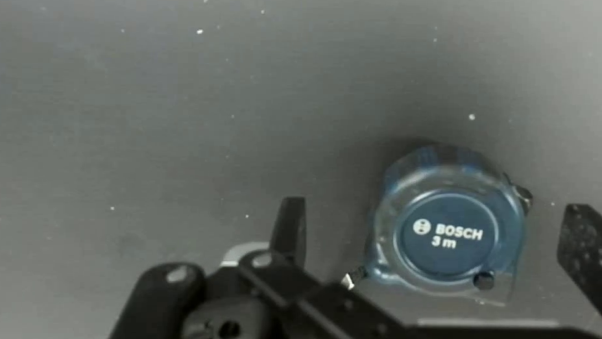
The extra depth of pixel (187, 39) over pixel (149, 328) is 11.6 cm.
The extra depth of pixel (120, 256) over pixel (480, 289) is 6.7 cm.
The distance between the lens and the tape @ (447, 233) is 17.8 cm.
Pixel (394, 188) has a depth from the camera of 18.0 cm.
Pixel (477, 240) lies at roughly 17.7 cm from the camera.
